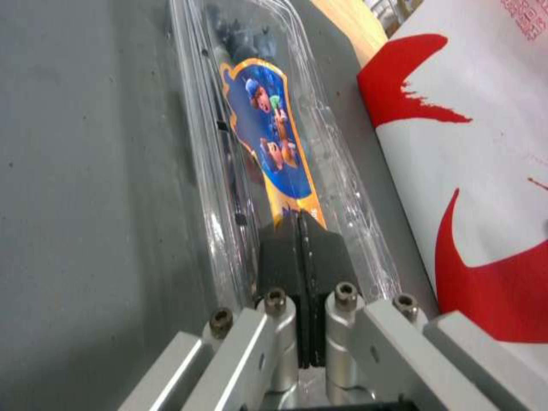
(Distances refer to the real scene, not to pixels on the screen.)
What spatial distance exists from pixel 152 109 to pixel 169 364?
0.091m

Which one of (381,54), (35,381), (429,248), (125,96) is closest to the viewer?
(35,381)

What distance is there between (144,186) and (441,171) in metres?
0.262

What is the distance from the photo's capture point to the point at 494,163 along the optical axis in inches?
9.04

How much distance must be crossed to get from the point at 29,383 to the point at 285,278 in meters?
0.079

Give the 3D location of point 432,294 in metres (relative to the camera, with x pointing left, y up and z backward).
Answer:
(-0.155, -0.063, -0.267)

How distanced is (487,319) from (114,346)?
26.9 centimetres

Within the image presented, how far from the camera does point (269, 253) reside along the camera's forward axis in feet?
0.396

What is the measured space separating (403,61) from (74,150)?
325 mm

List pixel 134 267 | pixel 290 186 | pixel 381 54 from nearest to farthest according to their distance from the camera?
1. pixel 134 267
2. pixel 290 186
3. pixel 381 54

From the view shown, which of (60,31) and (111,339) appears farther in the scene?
(60,31)

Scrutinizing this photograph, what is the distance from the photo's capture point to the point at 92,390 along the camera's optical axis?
80 millimetres

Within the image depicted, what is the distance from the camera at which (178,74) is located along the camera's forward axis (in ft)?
0.516

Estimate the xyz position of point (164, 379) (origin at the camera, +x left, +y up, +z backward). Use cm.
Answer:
(2.9, -3.4, -7.3)

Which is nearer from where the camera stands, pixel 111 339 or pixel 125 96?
pixel 111 339

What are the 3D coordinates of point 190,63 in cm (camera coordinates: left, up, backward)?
(4.9, 6.4, -16.3)

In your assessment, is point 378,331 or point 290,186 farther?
point 290,186

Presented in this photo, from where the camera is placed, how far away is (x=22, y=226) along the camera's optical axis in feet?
0.273

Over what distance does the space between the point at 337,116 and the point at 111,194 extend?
215mm

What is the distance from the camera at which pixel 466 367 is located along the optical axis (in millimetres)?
72

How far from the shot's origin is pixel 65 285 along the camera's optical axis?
0.085 m

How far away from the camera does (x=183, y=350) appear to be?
8.1 cm

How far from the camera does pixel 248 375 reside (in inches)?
3.00
